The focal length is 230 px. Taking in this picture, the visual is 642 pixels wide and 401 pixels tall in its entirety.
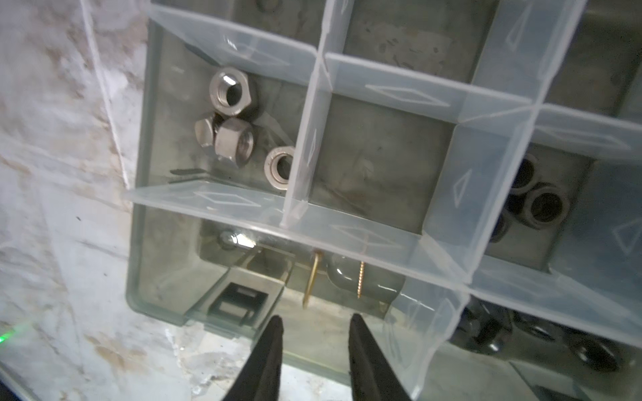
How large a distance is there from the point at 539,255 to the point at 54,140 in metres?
0.333

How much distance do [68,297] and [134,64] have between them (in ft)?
0.616

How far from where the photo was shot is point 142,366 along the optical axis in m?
0.189

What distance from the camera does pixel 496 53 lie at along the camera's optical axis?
0.104 m

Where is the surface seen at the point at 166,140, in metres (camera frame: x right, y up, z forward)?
(-0.076, 0.027, 0.114)

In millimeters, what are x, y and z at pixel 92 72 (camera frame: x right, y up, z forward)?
(-153, 81, 154)

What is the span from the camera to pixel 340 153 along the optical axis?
0.138 meters

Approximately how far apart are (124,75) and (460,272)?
22.1 cm

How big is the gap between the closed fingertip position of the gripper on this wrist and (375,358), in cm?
3.2

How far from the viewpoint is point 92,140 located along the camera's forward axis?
162 millimetres

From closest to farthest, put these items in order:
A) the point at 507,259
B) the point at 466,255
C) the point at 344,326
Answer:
1. the point at 466,255
2. the point at 507,259
3. the point at 344,326

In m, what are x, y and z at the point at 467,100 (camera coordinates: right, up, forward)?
(0.057, 0.034, 0.084)

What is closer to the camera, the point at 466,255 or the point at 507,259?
the point at 466,255

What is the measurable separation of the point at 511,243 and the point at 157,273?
0.207 m

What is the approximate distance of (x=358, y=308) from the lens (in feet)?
0.504

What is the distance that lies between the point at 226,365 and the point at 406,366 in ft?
0.471

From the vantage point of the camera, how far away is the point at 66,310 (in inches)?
7.53

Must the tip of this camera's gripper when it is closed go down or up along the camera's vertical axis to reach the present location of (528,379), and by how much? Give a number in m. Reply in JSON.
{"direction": "down", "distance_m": 0.051}

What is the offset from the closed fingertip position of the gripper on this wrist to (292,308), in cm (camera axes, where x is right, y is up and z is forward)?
(-1.6, -2.3, 6.6)

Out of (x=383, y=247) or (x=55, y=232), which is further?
(x=55, y=232)

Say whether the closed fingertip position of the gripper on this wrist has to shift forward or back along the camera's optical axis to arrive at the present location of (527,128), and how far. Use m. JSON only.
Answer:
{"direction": "back", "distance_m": 0.021}

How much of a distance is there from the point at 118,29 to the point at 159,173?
10.9 centimetres

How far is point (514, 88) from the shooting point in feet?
0.276

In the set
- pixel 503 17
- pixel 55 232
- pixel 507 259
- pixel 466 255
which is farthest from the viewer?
pixel 55 232

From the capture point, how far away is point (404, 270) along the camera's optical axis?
0.085m

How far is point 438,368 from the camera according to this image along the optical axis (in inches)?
6.00
